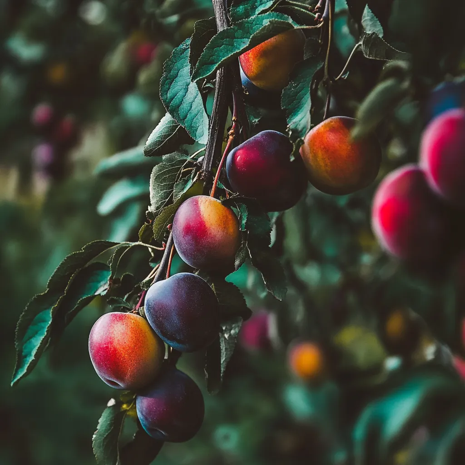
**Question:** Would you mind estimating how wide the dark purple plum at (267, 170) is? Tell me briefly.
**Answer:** Roughly 4.6 centimetres.

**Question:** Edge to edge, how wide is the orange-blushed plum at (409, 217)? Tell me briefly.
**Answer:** Roughly 4.2 centimetres.

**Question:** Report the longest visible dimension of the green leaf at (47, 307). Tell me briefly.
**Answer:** Maybe 10.0 centimetres.

